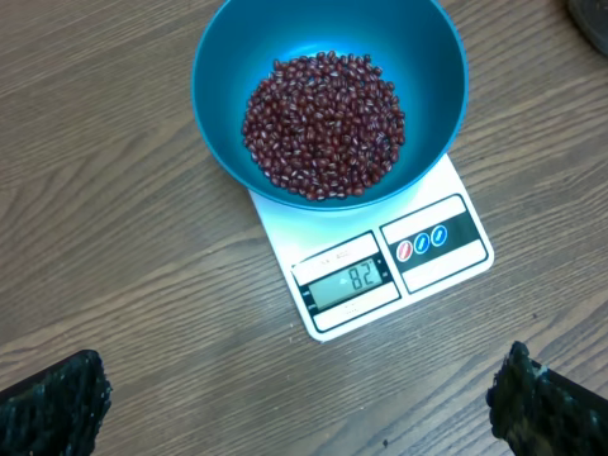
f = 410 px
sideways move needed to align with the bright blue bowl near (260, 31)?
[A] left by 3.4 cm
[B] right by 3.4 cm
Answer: A
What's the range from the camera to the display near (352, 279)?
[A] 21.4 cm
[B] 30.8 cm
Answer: B
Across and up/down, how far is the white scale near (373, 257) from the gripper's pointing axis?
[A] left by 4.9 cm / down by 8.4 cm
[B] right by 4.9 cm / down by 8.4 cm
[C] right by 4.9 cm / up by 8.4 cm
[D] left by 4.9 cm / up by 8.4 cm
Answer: B
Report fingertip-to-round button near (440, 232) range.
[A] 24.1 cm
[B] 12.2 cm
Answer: A
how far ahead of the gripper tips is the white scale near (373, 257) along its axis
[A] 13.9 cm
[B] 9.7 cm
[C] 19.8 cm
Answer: C
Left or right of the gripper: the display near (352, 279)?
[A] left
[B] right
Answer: B
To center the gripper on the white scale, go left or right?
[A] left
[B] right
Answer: B
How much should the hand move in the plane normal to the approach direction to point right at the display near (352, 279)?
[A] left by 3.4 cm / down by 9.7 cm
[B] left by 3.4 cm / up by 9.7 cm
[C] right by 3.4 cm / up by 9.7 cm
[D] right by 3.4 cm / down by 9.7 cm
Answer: D
